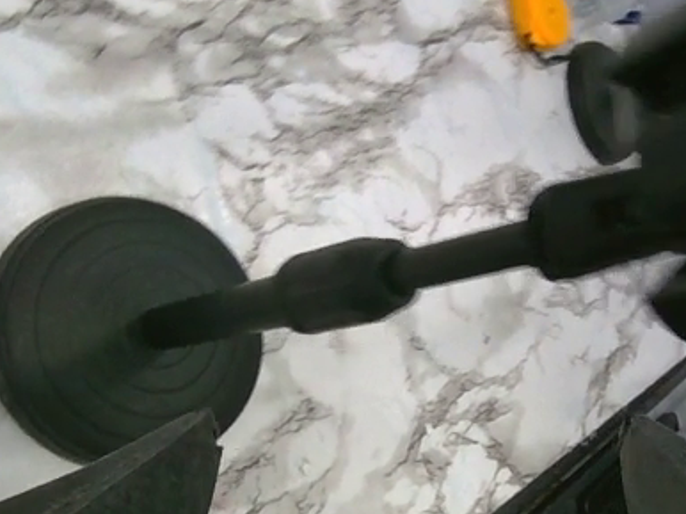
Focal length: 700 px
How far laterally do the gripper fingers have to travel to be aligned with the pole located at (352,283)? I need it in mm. Roughly 18 millimetres to the left.
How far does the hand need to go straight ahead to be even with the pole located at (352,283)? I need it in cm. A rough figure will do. Around 5 centimetres to go.
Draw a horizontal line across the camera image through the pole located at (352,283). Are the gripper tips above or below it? In the camera image, the gripper tips are below the pole located at (352,283).
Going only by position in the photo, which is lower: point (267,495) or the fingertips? Point (267,495) is lower in the photo.
